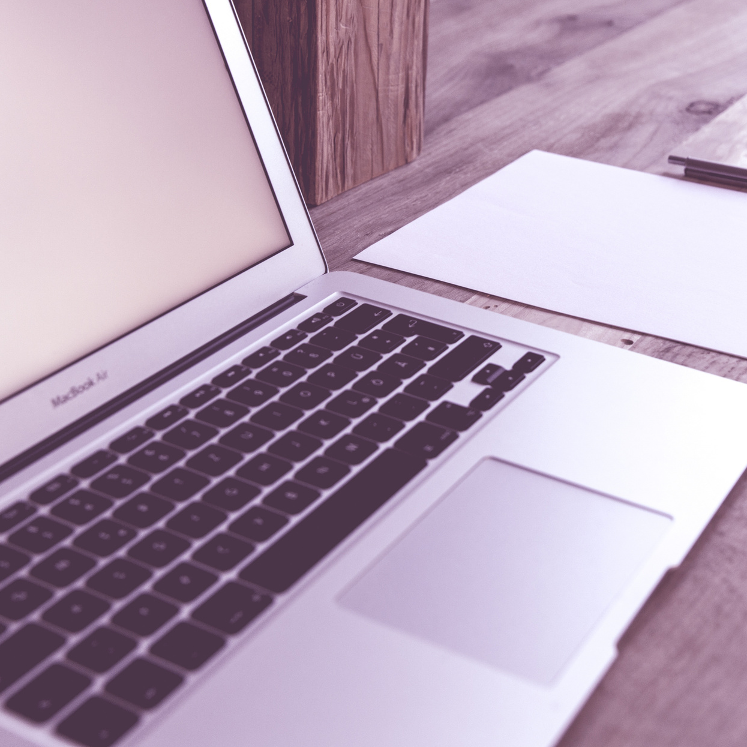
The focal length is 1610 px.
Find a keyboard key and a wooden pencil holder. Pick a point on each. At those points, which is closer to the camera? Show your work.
Keyboard key: pixel (330, 524), depth: about 53.7 cm
Wooden pencil holder: pixel (335, 33), depth: about 74.2 cm
Compare the depths: 53.7 < 74.2
Closer to the camera: keyboard key
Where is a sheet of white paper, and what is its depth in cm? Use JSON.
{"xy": [716, 268], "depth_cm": 72.6}
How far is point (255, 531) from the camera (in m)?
0.530
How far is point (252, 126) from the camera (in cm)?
66.0
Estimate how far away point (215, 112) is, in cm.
64.9
